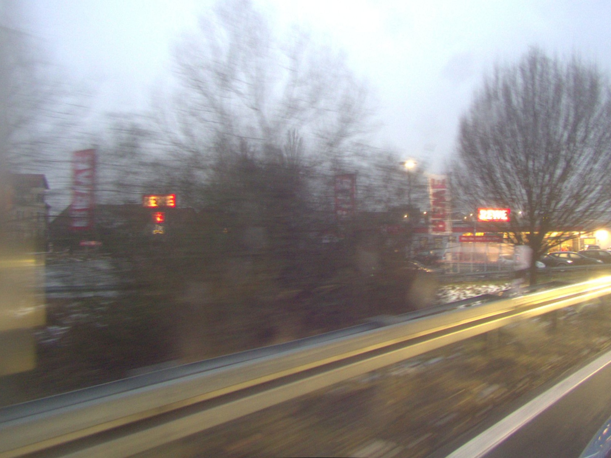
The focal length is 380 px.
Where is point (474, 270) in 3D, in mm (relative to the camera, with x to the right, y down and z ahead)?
(13078, 3132, 28857)

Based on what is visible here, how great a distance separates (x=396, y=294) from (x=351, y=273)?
29.1ft

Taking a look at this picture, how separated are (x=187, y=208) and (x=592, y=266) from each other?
3490 centimetres

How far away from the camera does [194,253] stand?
152 inches

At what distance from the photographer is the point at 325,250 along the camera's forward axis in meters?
5.79

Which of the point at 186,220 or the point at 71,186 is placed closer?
the point at 186,220

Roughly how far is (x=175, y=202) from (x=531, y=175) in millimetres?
12080

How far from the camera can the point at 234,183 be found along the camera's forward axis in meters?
5.17

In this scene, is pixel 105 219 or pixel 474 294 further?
pixel 474 294

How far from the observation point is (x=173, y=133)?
8.74 m

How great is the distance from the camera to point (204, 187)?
4.01 meters

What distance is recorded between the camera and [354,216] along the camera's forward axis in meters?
6.09

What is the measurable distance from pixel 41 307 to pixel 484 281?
2493 cm

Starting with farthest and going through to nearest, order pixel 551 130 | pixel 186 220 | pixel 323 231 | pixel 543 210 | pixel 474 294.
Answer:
1. pixel 474 294
2. pixel 543 210
3. pixel 551 130
4. pixel 323 231
5. pixel 186 220

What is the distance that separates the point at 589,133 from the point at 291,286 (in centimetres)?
1000

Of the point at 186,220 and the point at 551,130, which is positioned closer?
the point at 186,220

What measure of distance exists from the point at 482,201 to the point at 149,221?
10.1 m

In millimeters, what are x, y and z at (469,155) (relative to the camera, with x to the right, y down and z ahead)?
(5174, -2221, 11670)

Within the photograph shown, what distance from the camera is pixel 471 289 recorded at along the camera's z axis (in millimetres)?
22186

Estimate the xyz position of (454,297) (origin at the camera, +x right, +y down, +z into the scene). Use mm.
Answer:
(7825, 3436, 19562)

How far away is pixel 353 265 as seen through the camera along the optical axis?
18.5ft

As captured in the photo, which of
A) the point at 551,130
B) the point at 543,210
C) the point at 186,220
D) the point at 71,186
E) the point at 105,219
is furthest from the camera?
the point at 543,210

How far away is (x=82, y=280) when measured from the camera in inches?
253
